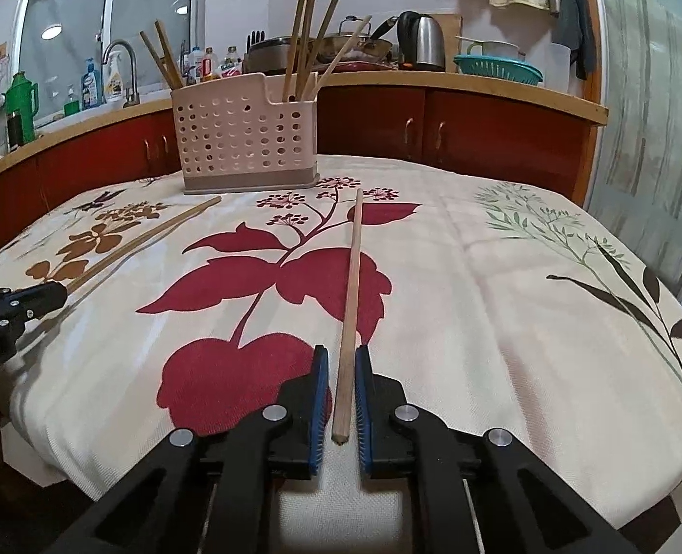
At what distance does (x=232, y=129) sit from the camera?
313mm

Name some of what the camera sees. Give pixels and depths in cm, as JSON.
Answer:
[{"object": "paler chopstick", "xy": [352, 278], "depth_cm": 18.5}, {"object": "floral tablecloth", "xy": [512, 318], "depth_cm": 15.5}]

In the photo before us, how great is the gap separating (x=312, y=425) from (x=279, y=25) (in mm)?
2027

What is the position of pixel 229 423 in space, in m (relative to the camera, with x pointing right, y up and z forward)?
(-0.045, -0.058, 0.104)

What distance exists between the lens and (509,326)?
0.490 ft

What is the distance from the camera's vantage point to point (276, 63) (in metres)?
0.978

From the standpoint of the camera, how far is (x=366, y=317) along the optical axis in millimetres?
160

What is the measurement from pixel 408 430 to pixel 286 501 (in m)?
0.051

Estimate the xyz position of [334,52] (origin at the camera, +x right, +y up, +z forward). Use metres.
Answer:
(-0.024, 0.813, 0.868)

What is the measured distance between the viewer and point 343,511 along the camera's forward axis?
0.249ft

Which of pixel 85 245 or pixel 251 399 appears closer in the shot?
pixel 251 399

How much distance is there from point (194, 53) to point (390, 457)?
1.704 metres

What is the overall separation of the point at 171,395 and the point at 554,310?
0.731 feet

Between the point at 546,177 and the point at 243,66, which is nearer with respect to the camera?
the point at 546,177

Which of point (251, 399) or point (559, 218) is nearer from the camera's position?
point (251, 399)

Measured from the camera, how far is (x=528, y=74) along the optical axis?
24.60 inches

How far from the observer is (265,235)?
0.810ft

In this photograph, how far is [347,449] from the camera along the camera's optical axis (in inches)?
3.81
